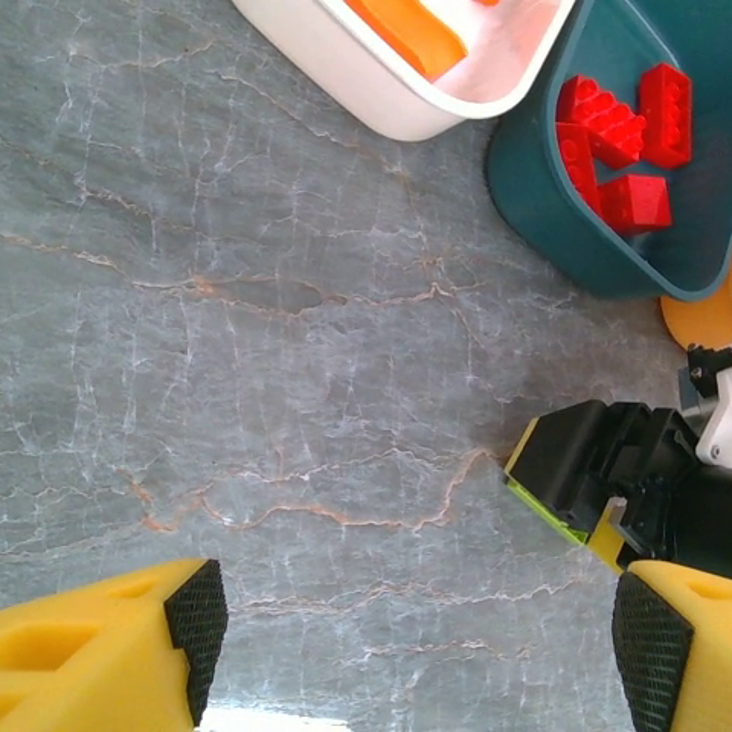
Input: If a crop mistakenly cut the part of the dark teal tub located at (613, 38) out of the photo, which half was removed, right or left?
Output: right
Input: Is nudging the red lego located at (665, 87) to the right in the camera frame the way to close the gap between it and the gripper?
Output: no
